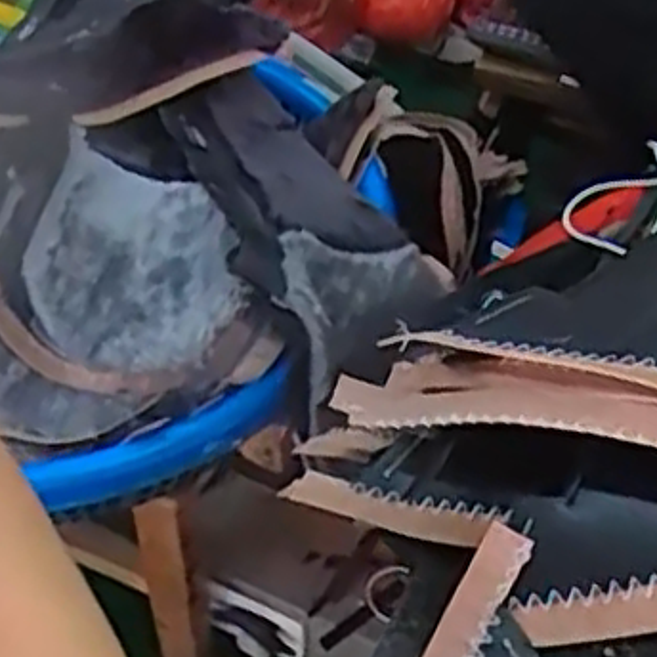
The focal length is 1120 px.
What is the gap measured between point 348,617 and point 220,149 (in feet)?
1.375

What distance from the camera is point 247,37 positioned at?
0.799 m

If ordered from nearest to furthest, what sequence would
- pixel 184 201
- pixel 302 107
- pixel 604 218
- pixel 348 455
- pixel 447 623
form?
pixel 447 623 < pixel 348 455 < pixel 604 218 < pixel 184 201 < pixel 302 107

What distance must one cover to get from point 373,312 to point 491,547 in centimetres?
36.6

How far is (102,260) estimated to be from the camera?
28.72 inches

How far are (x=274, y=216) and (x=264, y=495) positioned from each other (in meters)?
0.383

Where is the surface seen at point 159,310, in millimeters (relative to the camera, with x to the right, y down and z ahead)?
(-107, -12, 715)

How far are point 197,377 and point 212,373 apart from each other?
0.010m

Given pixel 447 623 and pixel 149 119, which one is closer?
pixel 447 623

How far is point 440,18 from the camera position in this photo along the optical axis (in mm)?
1837

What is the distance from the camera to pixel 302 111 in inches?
36.78

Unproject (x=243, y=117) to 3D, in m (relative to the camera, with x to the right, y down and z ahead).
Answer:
(-0.064, -0.158, 0.837)

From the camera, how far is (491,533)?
1.292 ft

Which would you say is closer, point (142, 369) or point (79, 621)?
point (79, 621)

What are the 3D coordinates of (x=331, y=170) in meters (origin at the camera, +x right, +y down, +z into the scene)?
(0.002, -0.120, 0.846)

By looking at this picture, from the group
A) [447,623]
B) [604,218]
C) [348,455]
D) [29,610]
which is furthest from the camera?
[604,218]

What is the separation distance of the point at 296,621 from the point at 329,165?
404 mm

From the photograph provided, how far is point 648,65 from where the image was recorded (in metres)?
1.080

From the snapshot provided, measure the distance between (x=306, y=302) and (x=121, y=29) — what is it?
30.8 centimetres

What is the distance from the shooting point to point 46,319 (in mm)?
687

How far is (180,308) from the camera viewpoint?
2.349ft

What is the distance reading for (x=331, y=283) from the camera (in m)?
0.760
